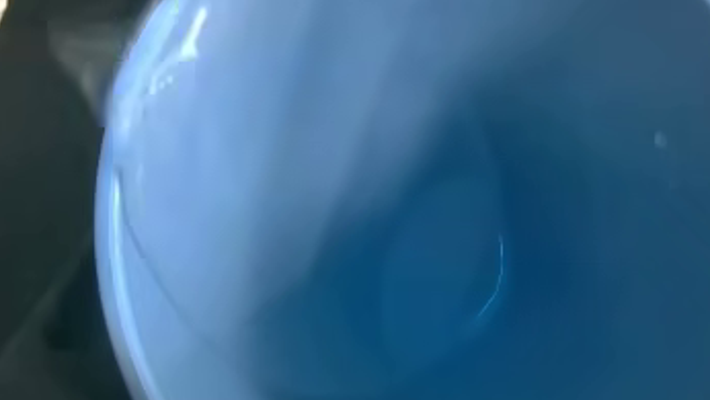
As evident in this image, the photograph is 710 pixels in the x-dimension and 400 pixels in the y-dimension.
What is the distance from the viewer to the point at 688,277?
0.298 ft

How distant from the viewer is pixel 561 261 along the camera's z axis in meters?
0.117

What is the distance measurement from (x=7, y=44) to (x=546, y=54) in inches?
7.78

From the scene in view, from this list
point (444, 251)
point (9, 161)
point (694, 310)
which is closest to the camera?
point (694, 310)

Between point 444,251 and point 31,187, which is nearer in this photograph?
point 444,251

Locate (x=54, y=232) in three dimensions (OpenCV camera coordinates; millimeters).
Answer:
(-118, 13, 266)

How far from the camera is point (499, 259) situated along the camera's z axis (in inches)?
5.04

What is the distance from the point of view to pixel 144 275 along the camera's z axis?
80mm

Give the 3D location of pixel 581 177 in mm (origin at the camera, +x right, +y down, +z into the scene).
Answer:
(38, -4, 110)

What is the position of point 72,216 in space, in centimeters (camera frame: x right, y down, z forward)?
(-11.3, 0.6, 27.0)

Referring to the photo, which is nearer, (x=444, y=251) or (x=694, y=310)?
(x=694, y=310)

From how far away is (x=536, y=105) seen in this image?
110 mm

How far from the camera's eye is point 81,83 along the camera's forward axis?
0.257m

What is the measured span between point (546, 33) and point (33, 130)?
210 millimetres

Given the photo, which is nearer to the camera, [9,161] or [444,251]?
[444,251]

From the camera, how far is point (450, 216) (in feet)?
0.419

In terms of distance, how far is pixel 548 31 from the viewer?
0.097m

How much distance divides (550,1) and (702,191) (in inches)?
1.31

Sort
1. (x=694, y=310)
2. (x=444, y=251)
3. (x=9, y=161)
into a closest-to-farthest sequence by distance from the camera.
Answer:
1. (x=694, y=310)
2. (x=444, y=251)
3. (x=9, y=161)

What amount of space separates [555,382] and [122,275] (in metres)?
0.069

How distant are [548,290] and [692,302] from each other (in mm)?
32

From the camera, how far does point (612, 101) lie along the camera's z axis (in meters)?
0.098
